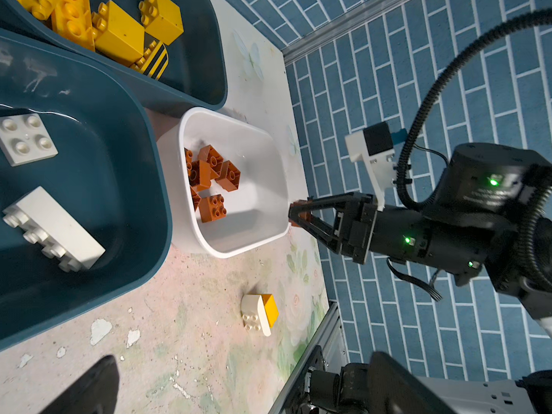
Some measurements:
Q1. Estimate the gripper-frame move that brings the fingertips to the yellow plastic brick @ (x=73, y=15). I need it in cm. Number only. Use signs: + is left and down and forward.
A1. [+15.4, -13.6, +23.0]

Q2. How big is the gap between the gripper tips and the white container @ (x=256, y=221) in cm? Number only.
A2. 37.1

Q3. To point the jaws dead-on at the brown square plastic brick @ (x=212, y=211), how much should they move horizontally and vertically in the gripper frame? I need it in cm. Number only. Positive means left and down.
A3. [+3.8, +6.6]

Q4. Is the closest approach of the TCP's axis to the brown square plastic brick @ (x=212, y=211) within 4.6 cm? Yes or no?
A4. no

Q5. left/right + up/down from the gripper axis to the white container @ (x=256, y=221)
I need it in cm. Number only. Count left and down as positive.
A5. [-2.8, +13.0]

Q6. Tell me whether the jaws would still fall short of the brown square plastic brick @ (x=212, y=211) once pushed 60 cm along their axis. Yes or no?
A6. no

